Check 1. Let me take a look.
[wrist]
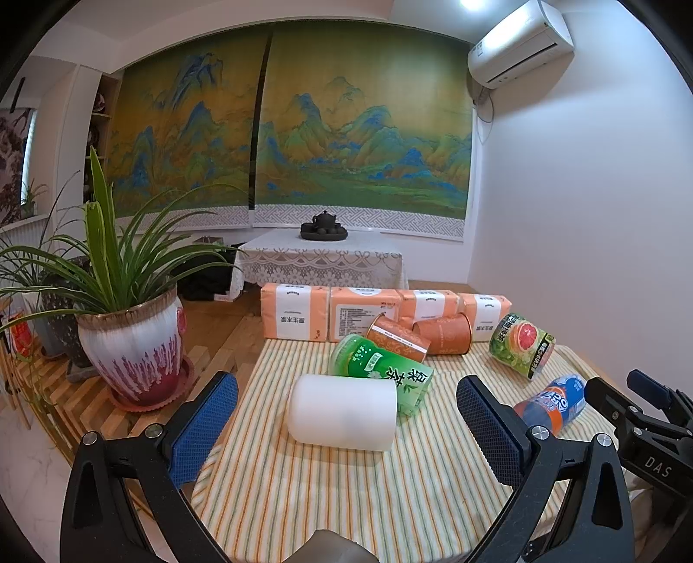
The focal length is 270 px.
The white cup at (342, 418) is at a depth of 8.2 inches.
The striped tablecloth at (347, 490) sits 7.6 inches from the camera.
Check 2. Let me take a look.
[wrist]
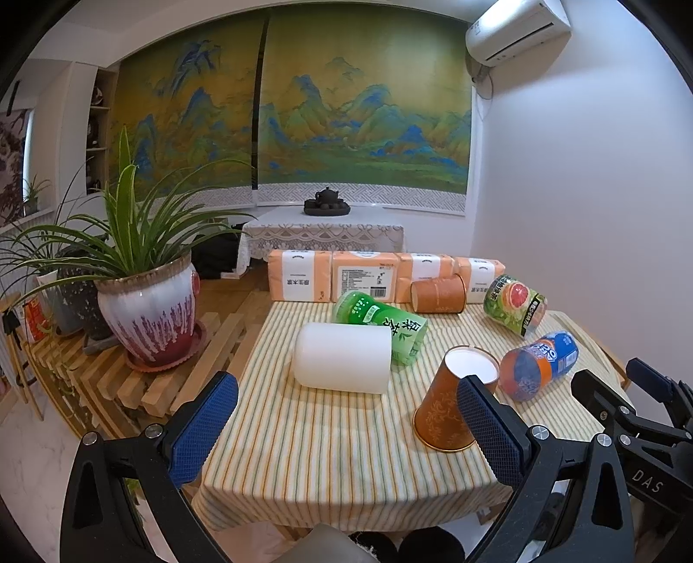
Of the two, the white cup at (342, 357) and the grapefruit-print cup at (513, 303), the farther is the grapefruit-print cup.
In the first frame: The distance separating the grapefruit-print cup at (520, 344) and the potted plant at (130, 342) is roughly 20.0 inches.
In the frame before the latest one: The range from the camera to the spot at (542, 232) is 40.5 inches.
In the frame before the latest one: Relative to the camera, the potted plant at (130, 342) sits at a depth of 8.2 inches.
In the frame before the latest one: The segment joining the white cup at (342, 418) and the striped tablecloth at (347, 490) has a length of 2.8 inches.
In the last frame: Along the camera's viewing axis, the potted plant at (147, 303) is 9.7 inches out.
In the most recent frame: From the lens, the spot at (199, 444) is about 2.7 inches away.
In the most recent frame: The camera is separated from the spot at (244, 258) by 43.8 inches.
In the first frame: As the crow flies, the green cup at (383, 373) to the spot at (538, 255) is 48.2 inches.
